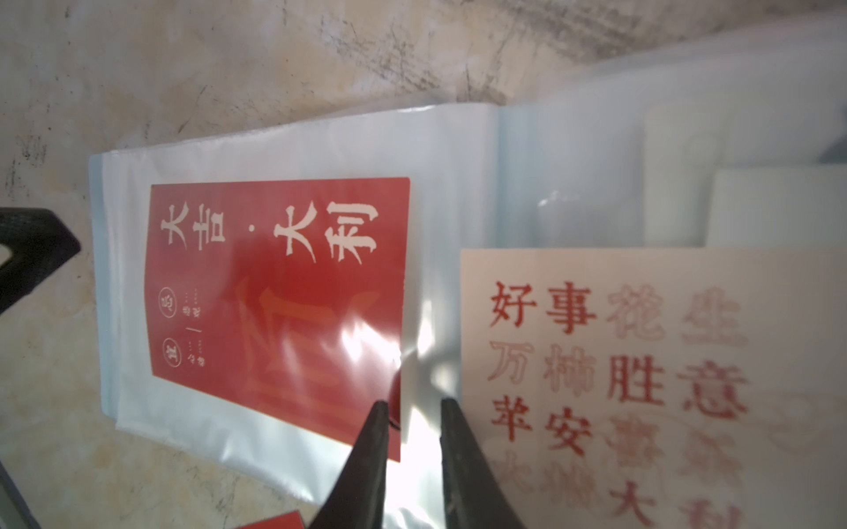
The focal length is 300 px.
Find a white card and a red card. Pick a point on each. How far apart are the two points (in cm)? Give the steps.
White card: at (654, 390), depth ≈ 7.2 cm
Red card: at (275, 276), depth ≈ 12.2 cm
Offset in the image plane ≈ 11.8 cm
Depth offset = 12.2 - 7.2 = 5.0 cm
Total distance = sqrt(offset in the image plane^2 + depth offset^2) = sqrt(11.8^2 + 5.0^2) = 12.8 cm
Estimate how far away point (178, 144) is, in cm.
14.9
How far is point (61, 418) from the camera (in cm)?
19.7
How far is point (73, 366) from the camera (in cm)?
19.0
